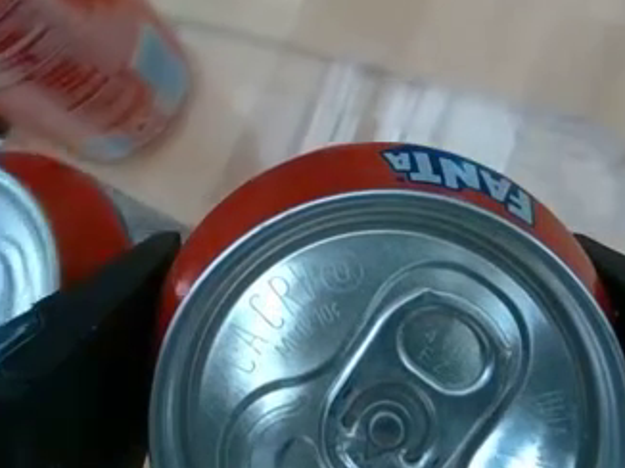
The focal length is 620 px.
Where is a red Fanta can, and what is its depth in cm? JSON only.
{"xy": [388, 323], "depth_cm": 7.3}
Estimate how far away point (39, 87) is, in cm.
18.3
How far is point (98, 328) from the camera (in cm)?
7.3
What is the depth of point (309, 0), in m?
0.252
